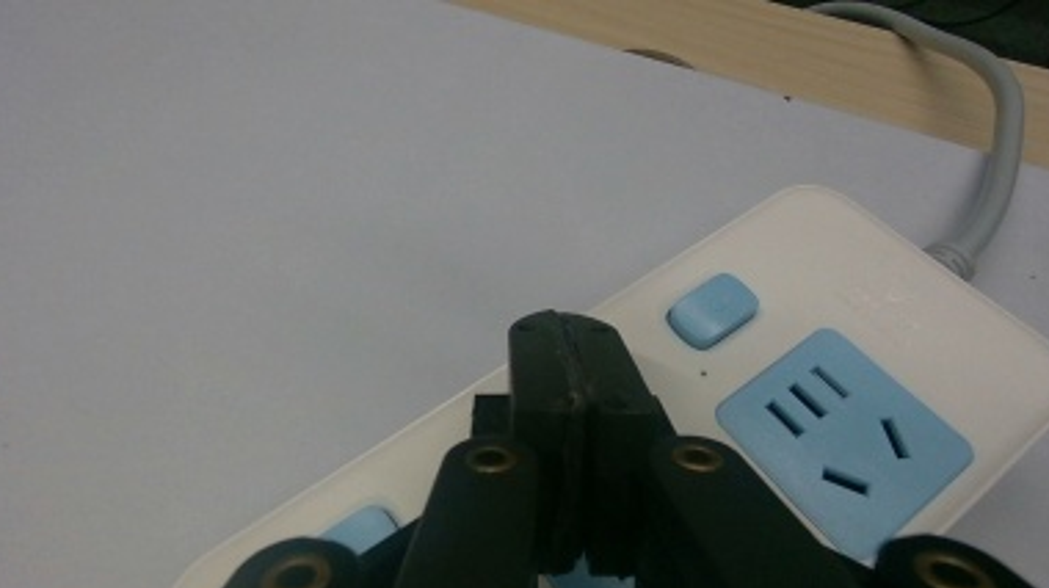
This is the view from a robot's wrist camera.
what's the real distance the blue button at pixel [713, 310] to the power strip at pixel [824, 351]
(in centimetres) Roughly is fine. Approximately 2 centimetres
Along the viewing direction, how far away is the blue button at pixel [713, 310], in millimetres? Approximately 122 millimetres
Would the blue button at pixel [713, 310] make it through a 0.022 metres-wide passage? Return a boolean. True
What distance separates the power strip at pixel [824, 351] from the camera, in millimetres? Approximately 118 millimetres
